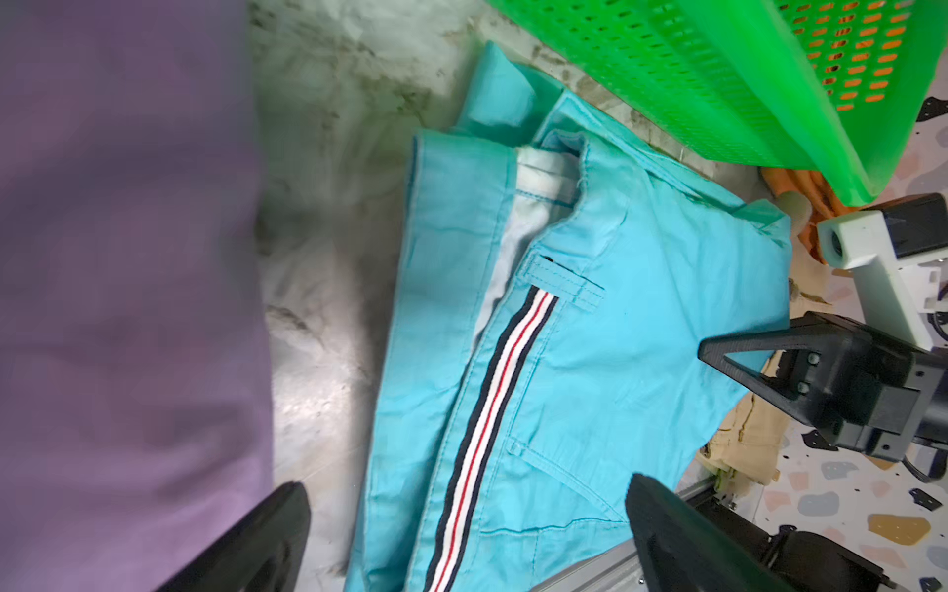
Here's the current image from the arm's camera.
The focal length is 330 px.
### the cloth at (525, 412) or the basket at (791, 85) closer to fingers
cloth

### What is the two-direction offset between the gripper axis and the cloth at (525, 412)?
2.9 cm to the right / 4.0 cm down

